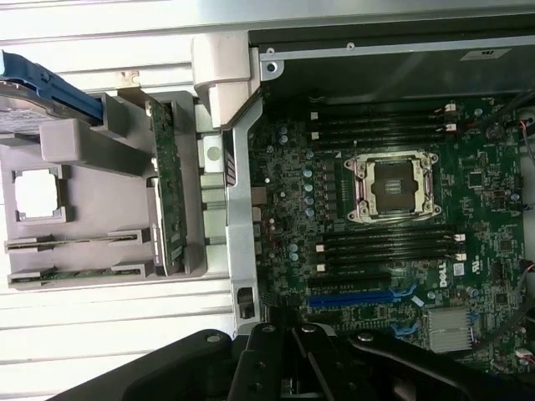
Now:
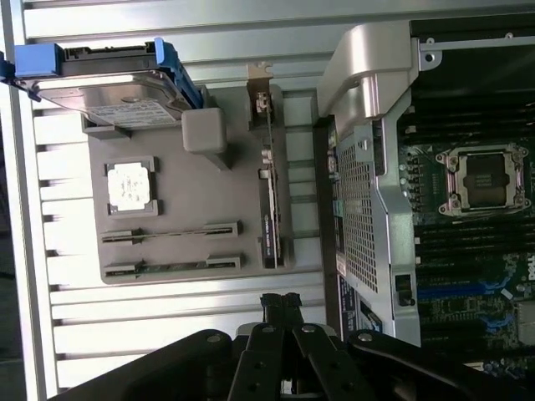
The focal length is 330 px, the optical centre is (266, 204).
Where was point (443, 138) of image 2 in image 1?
[352, 144]
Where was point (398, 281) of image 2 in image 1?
[241, 293]
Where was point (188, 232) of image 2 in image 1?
[96, 239]
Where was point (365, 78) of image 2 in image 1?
[210, 89]
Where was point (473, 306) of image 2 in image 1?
[384, 313]
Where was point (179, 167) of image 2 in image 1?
[89, 174]
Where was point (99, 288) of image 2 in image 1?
[11, 295]
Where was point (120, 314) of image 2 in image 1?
[34, 320]
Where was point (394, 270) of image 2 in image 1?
[235, 282]
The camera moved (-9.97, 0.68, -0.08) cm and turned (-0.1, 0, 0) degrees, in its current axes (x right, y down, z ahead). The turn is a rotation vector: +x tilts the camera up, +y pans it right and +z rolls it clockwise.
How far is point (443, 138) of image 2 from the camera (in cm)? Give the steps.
Same point in image 1: (352, 144)
Lens distortion: small
Without the rotation = (352, 144) rotated by (0.1, 0, 0) degrees = (352, 143)
Parallax in x = 352 − 443 = -91 px
Pixels from centre = 352 − 266 = 86 px
Depth = (focal length × move right − pixels from centre × move ahead) ÷ parallax = (330 × (-9.97) − 86 × (-0.08)) ÷ (-91) = (-3290.1 − (-6.88)) ÷ (-91) = -3283.22 ÷ (-91) = 36.1 cm
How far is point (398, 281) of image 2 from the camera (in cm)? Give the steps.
Same point in image 1: (241, 293)
Lens distortion: small
Without the rotation = (241, 293) rotated by (0.1, 0, 0) degrees = (241, 292)
Parallax in x = 241 − 398 = -157 px
Pixels from centre = 241 − 266 = -25 px
Depth = (focal length × move right − pixels from centre × move ahead) ÷ parallax = (330 × (-9.97) − (-25) × (-0.08)) ÷ (-157) = (-3290.1 − 2) ÷ (-157) = -3292.1 ÷ (-157) = 21.0 cm
